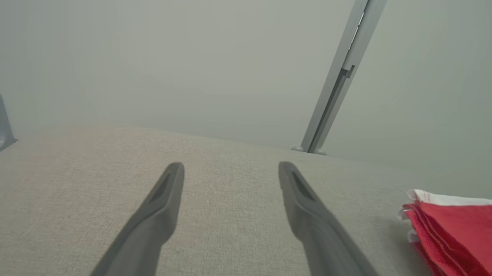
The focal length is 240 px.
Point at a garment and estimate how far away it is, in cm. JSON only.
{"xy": [482, 243], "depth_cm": 20.5}
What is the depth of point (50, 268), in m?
0.174
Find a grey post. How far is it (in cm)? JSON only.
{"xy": [338, 63], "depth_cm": 59.1}
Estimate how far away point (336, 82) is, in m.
0.618
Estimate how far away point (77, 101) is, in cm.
66.9
